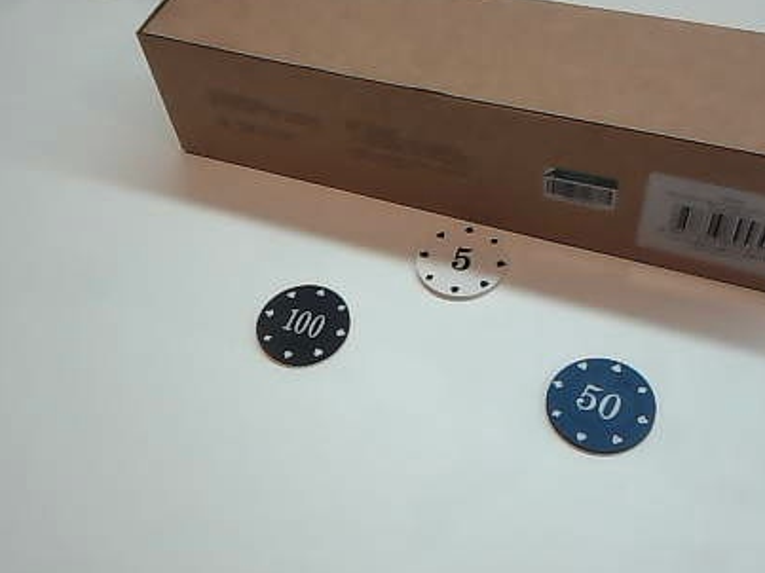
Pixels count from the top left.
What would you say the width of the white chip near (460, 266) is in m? 0.036
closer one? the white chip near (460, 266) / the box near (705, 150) box
